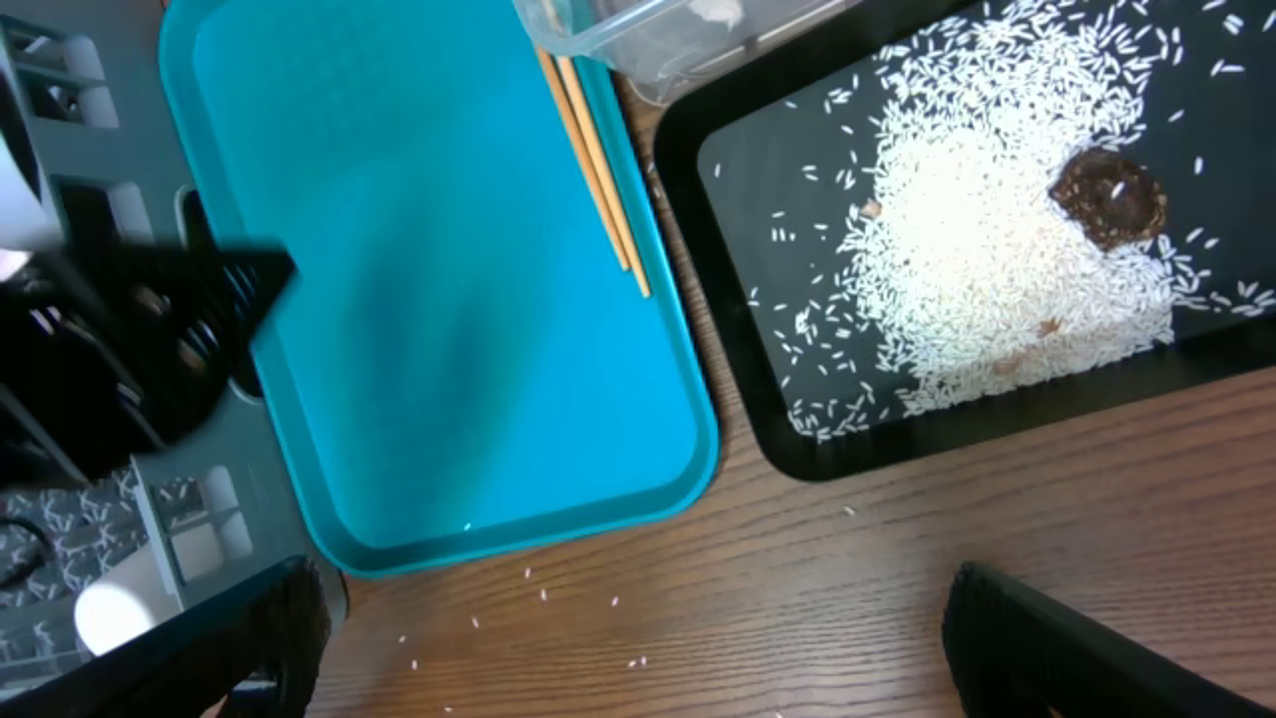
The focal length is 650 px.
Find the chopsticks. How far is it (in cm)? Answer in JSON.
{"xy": [595, 170], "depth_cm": 34.2}
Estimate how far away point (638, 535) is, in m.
0.37
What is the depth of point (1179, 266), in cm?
26.3
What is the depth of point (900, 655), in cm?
32.8
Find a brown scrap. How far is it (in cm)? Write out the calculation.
Pixel: (1111, 194)
Endpoints: (1071, 159), (1148, 236)
Apparent size = √((1148 − 1071)² + (236 − 159)²) = 109 px
True size ≈ 4.4 cm
Distance = focal length × true size ÷ apparent size = 650 × 4.4 ÷ 109 = 26.2 cm
